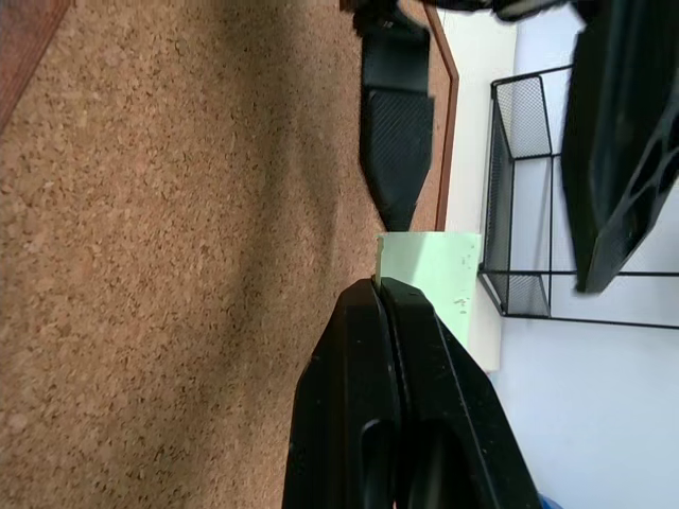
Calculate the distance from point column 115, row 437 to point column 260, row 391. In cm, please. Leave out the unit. 5.2
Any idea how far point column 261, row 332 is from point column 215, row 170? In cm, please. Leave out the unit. 5.6
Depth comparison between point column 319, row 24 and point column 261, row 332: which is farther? point column 319, row 24
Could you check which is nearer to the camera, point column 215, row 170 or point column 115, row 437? point column 115, row 437
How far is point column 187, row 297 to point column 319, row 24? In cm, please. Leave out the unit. 13.2
